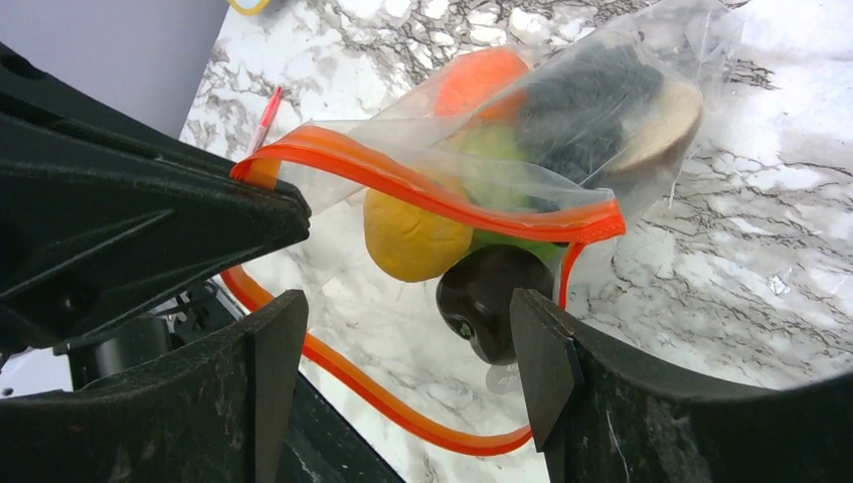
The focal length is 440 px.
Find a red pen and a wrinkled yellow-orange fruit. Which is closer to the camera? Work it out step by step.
Red pen: at (271, 110), depth ≈ 46.9 cm
Wrinkled yellow-orange fruit: at (415, 242), depth ≈ 20.4 cm
Comparison: 20.4 < 46.9
Closer: wrinkled yellow-orange fruit
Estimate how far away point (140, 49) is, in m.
0.505
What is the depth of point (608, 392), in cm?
7.4
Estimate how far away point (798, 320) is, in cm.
24.1
